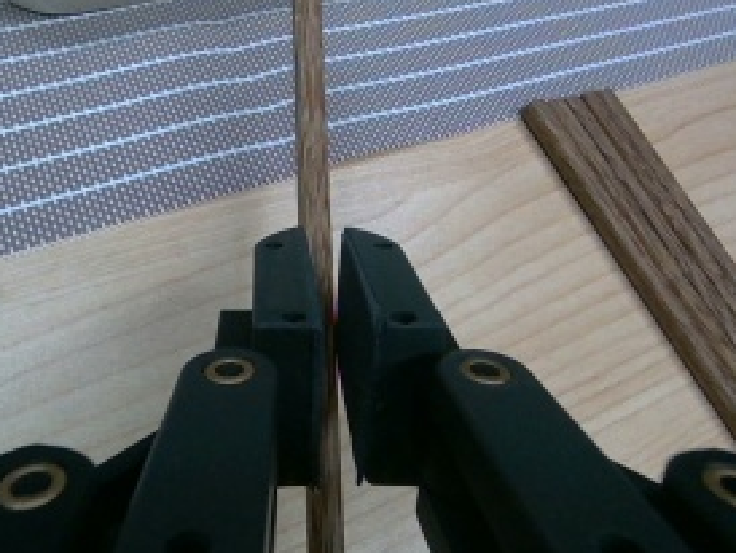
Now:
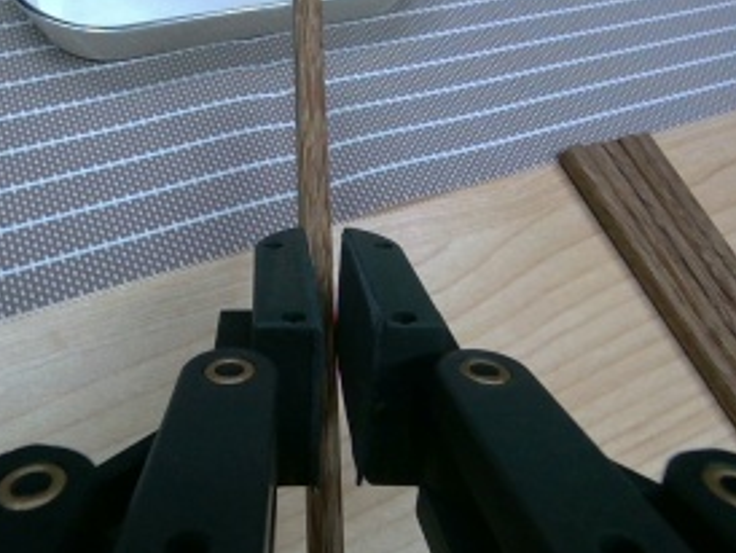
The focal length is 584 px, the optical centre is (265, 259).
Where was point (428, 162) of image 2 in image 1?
[388, 117]
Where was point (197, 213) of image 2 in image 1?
[150, 166]
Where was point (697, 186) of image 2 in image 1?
[659, 142]
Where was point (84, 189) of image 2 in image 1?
[33, 142]
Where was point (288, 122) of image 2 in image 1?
[246, 78]
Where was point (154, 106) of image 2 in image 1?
[107, 60]
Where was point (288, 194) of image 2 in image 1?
[244, 148]
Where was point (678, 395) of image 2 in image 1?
[637, 346]
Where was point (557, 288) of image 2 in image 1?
[517, 241]
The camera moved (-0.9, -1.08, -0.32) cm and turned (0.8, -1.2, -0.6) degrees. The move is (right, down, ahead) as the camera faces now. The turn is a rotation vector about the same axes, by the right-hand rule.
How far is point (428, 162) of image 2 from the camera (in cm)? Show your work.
Match in image 1: (388, 117)
Lens distortion: small
Without the rotation = (388, 117) rotated by (-0.8, 1.2, 0.6) degrees = (402, 126)
Parallax in y = 126 − 162 = -36 px
Pixels from centre = 126 − 259 = -133 px
Depth = (focal length × move down − pixels from centre × move ahead) / parallax = (584 × (-1.08) − (-133) × (-0.32)) / (-36) = (-630.72 − 42.56) / (-36) = -673.28 / (-36) = 18.7 cm
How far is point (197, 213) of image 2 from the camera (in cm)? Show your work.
Match in image 1: (150, 166)
Lens distortion: small
Without the rotation = (150, 166) rotated by (-0.8, 1.2, 0.6) degrees = (164, 174)
Parallax in y = 174 − 213 = -39 px
Pixels from centre = 174 − 259 = -85 px
Depth = (focal length × move down − pixels from centre × move ahead) / parallax = (584 × (-1.08) − (-85) × (-0.32)) / (-39) = (-630.72 − 27.2) / (-39) = -657.92 / (-39) = 16.9 cm
